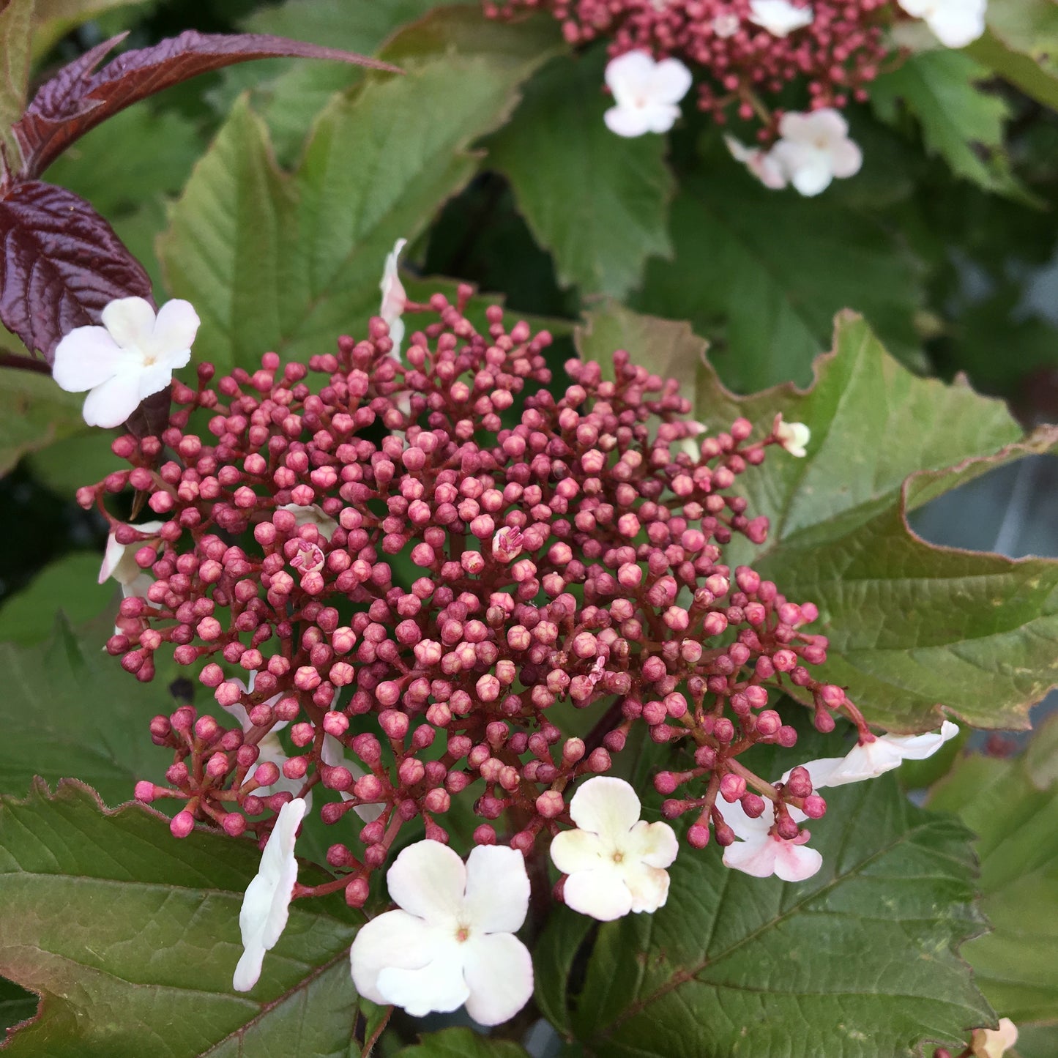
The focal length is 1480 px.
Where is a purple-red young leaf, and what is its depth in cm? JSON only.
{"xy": [140, 80], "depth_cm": 17.4}
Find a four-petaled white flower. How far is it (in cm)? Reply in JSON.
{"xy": [449, 936], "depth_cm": 15.0}
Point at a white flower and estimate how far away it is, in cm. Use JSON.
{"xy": [268, 895], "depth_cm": 15.0}
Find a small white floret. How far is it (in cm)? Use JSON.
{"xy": [125, 356], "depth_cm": 17.0}
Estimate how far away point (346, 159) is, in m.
0.230
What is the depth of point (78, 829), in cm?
16.3
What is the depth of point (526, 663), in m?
0.161
